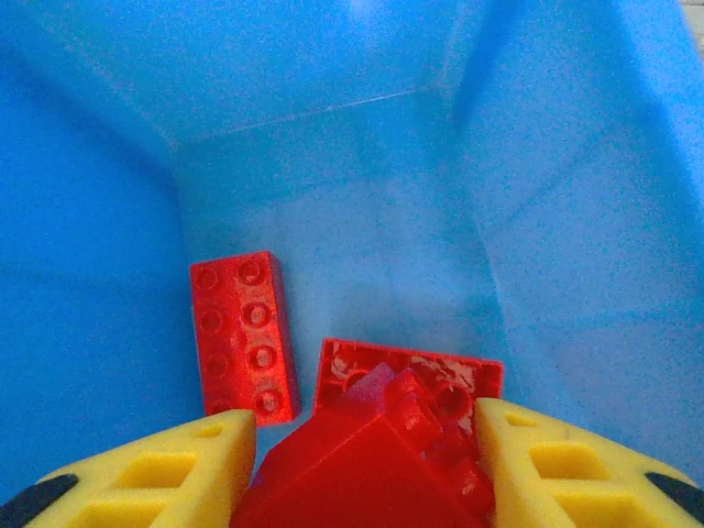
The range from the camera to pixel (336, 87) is 7.0 in.
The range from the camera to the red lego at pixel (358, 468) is 2.8 in.
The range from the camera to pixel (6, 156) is 4.0 in.
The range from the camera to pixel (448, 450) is 3.1 in.
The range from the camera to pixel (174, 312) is 6.5 in.
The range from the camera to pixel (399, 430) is 2.9 in.
